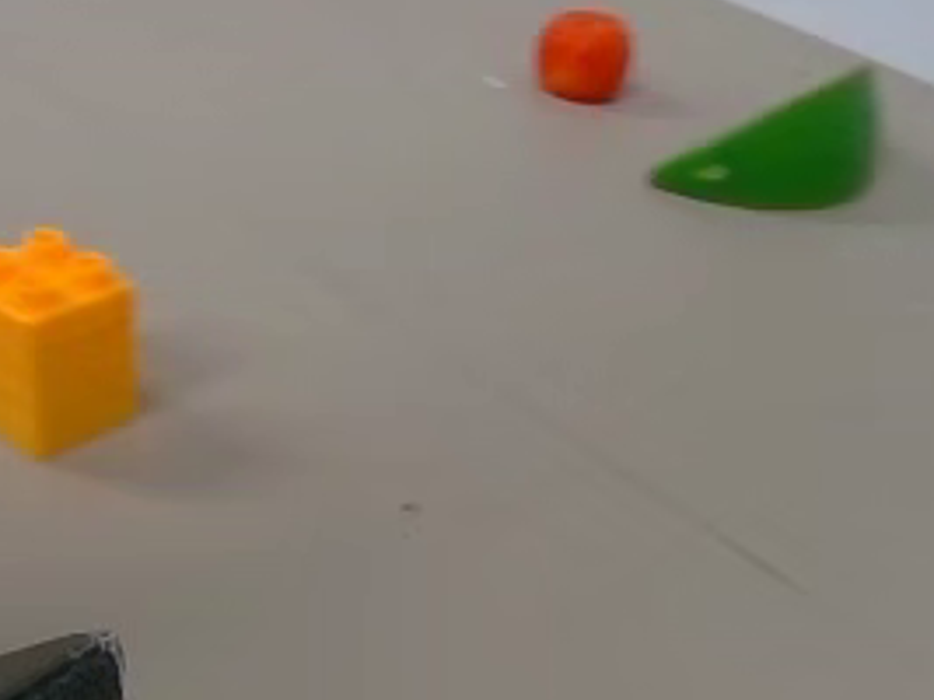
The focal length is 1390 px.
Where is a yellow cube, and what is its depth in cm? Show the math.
Position in the image: (43, 309)
Edge pixels: (36, 233), (54, 452)
Span in the image = sqrt((54 - 36)^2 + (452 - 233)^2) = 220 px
True span: about 5.0 cm
Depth = focal length * true span / span in the image = 1390 * 5.0 / 220 = 31.6 cm
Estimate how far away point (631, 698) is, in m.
0.282
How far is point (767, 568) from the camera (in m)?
0.324
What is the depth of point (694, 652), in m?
0.297
